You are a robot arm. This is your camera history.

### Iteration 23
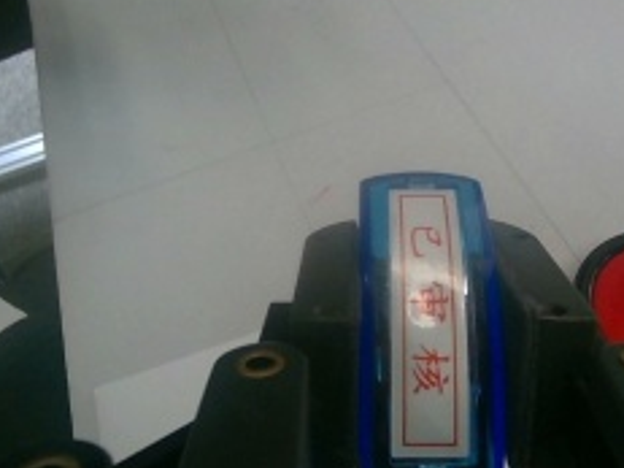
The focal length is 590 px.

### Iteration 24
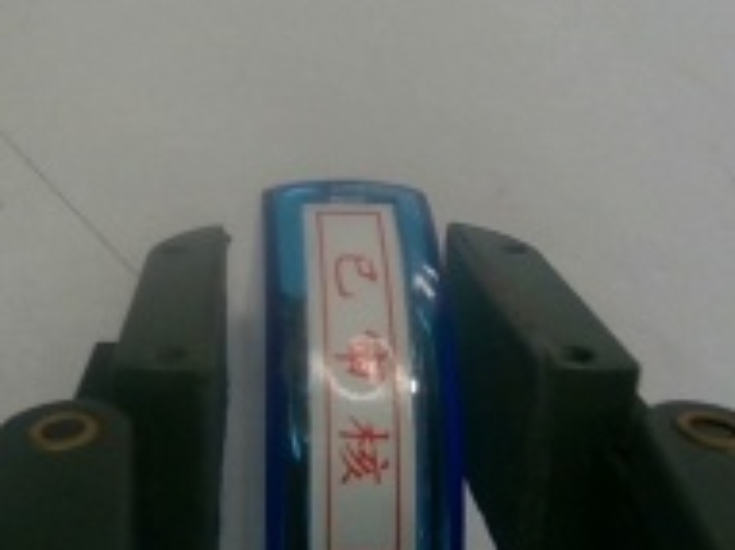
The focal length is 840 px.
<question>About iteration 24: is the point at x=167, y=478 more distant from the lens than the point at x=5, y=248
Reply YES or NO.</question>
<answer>NO.</answer>
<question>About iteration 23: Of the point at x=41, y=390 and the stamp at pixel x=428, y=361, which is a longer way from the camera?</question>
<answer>Between the point at x=41, y=390 and the stamp at pixel x=428, y=361, the more distant from the lens is the point at x=41, y=390.</answer>
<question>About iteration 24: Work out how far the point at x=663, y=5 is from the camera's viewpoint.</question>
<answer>The z-distance from the camera to the point at x=663, y=5 is 181 mm.</answer>
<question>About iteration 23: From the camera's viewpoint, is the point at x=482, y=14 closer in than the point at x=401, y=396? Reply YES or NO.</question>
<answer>NO.</answer>
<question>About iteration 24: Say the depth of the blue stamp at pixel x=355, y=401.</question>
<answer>As far as I can tell, the blue stamp at pixel x=355, y=401 is 83 mm from the camera.</answer>
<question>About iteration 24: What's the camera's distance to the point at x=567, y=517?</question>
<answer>The z-distance from the camera to the point at x=567, y=517 is 78 mm.</answer>
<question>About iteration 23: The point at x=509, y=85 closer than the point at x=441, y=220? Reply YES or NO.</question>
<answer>NO.</answer>
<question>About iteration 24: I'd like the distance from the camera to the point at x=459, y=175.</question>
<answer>As far as I can tell, the point at x=459, y=175 is 160 mm from the camera.</answer>
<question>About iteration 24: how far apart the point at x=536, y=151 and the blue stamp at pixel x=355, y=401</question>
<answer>A string stretched from the point at x=536, y=151 to the blue stamp at pixel x=355, y=401 would measure 95 mm.</answer>
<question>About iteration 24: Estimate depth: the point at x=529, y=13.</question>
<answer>The point at x=529, y=13 is at a depth of 176 mm.</answer>
